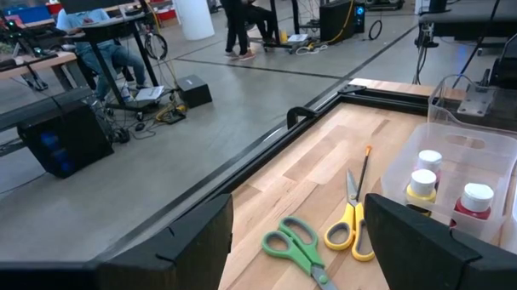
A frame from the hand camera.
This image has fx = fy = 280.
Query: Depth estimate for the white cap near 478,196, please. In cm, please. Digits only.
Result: 29.7
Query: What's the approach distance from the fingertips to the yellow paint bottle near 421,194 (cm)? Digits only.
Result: 20.6
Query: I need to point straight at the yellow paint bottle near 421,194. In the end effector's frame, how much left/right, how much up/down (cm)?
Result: right by 16.9, down by 10.4
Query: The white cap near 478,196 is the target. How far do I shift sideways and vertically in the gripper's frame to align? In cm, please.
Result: right by 21.0, down by 8.7
